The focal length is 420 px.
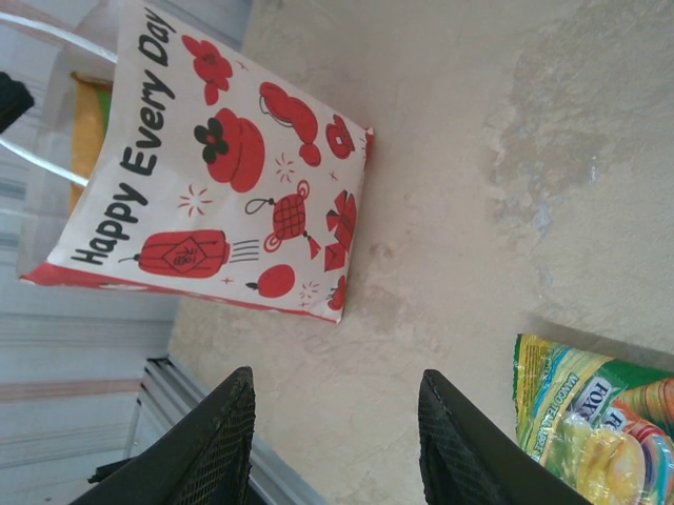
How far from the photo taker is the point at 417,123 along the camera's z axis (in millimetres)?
399

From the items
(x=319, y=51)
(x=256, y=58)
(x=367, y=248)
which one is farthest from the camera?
(x=256, y=58)

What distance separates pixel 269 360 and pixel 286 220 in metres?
0.23

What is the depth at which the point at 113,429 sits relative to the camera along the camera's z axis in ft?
2.40

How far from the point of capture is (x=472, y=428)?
0.07 metres

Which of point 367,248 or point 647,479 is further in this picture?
point 367,248

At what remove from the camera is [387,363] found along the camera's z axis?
14.90 inches

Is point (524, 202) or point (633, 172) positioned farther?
point (524, 202)

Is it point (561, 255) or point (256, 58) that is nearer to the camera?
point (561, 255)

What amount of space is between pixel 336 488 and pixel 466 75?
1.326 ft

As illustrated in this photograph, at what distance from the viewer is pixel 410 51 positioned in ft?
1.38

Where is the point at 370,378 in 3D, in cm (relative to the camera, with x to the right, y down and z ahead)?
(3.4, 12.1, 38.9)

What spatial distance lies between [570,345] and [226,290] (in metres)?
0.25

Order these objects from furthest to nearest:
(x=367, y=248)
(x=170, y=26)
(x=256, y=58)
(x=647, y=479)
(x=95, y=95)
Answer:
(x=256, y=58) > (x=367, y=248) > (x=95, y=95) > (x=170, y=26) > (x=647, y=479)

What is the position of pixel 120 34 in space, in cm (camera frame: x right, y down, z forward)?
(-12.2, -12.3, 23.5)

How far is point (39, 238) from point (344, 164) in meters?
0.26

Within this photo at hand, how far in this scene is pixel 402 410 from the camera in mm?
359

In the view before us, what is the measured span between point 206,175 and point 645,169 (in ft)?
0.93

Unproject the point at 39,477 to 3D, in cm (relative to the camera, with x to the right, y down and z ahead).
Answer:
(-47.8, 36.8, 66.7)

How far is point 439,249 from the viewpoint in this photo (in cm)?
35.9

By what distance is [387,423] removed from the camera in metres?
0.37

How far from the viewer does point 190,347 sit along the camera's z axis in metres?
0.64

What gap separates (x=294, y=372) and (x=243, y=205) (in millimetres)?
237
